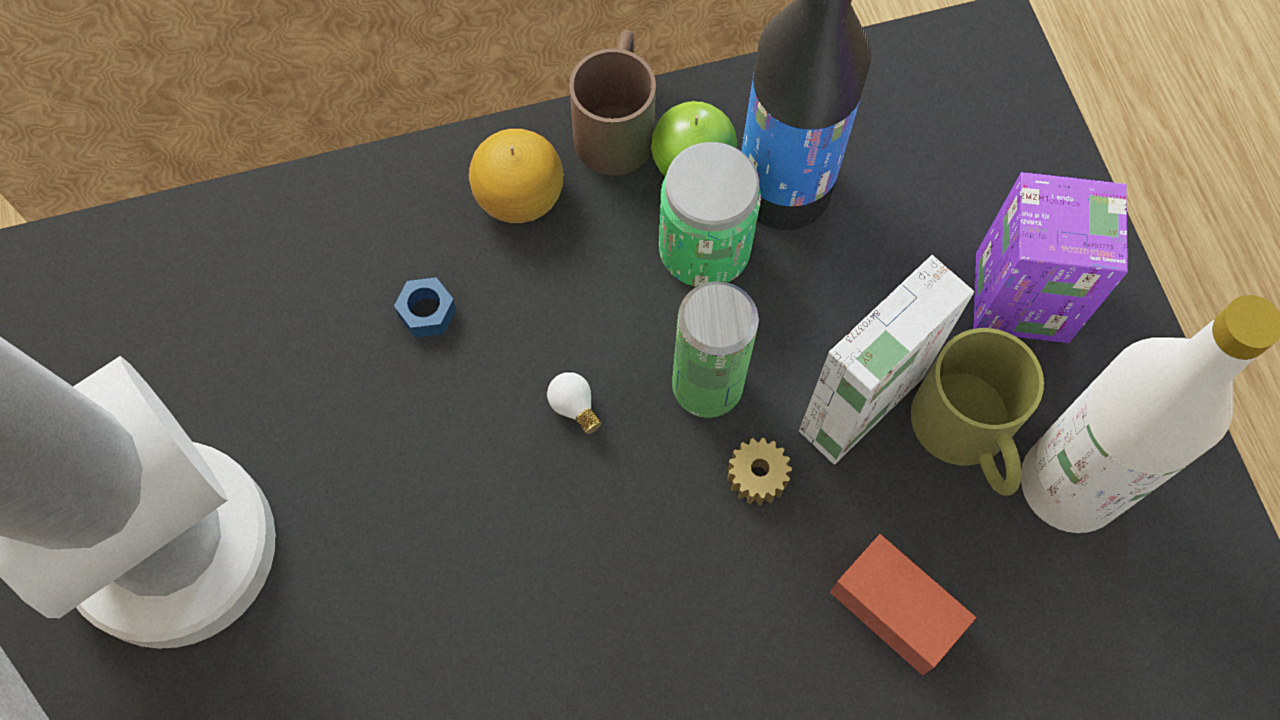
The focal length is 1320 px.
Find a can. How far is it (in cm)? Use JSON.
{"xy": [713, 348], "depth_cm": 85.8}
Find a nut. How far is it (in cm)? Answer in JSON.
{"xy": [423, 292], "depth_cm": 100.4}
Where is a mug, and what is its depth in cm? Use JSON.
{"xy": [983, 394], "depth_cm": 98.5}
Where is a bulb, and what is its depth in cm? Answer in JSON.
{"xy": [573, 400], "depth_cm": 95.5}
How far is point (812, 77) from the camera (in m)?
0.853
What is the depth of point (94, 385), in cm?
76.7
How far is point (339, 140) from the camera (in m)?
1.633
